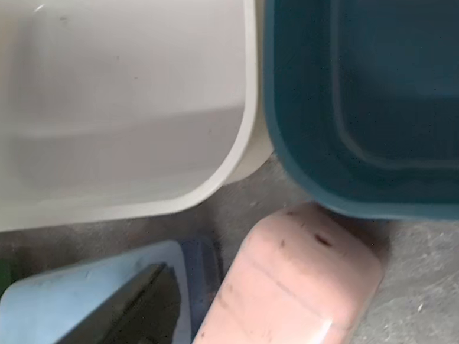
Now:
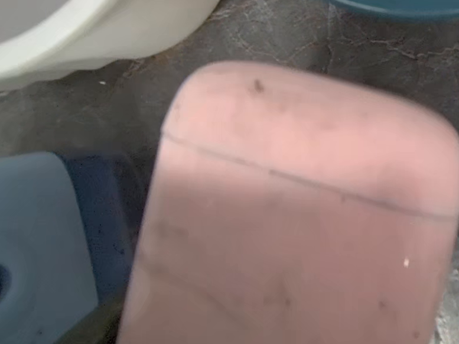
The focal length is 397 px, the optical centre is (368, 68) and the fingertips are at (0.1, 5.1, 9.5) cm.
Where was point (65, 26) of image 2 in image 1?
[199, 196]
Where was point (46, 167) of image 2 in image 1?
[174, 252]
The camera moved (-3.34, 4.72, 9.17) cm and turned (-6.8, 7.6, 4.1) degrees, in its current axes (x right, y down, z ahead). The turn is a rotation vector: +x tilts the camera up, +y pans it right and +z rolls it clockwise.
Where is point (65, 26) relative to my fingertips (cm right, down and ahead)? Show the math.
In image 1: (199, 196)
Lens distortion: small, but non-square pixels can throw off triangulation
Estimated depth ≈ 8.2 cm
Right of the camera = (x − centre x) × depth / focal length = (65 − 368) × 8.2 / 397 = -6.3 cm
Down from the camera = (y − centre y) × depth / focal length = (26 − 68) × 8.2 / 397 = -0.9 cm
Offset = (right, down, depth) − fingertips = (-6.3, -0.9, 8.2) − (0.1, 5.1, 9.5) = (-6.4, -6.0, -1.3) cm
Between the fingers? no
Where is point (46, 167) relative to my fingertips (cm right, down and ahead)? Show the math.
In image 1: (174, 252)
Lens distortion: small
With the camera's turn undone = (174, 252) rotated by (6.8, -7.6, -4.1) degrees = (129, 224)
Shift in x = 129 − 46 = 83 px
Pixels from centre = 129 − 368 = -239 px
Depth = (focal length × move right − pixels from centre × move ahead) / shift = (397 × (-3.34) − (-239) × 9.17) / 83 = (-1325.98 − (-2191.63)) / 83 = 865.65 / 83 = 10.4 cm
Right of the camera ≈ -8.4 cm
Down from the camera ≈ 2.4 cm
Offset = (right, down, depth) − fingertips = (-8.4, 2.4, 10.4) − (0.1, 5.1, 9.5) = (-8.5, -2.7, 0.9) cm
Between the fingers? no
